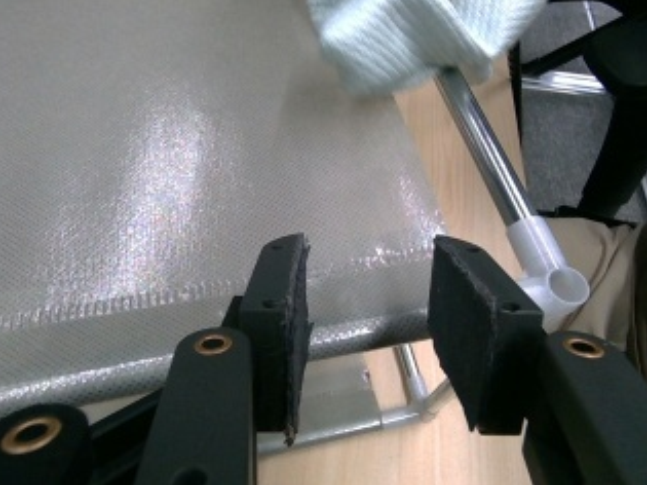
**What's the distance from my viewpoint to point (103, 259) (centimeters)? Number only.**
17.4

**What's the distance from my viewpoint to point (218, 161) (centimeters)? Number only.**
20.5

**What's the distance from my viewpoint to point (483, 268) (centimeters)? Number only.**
8.8

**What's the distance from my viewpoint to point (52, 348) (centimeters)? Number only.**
14.1

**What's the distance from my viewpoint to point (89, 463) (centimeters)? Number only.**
5.7

